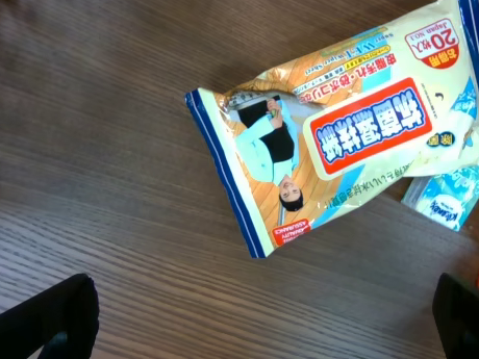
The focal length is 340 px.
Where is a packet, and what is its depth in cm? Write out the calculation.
Location: (320, 130)
Opposite edges: (331, 46), (385, 187)
Apparent size = sqrt((385 - 331)^2 + (187 - 46)^2) = 151 px
Actual size: about 11.1 cm
Depth = focal length * actual size / apparent size = 340 * 11.1 / 151 = 25.0 cm
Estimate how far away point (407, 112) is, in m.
0.24
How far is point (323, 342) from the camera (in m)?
0.33
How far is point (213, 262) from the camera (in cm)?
29.1
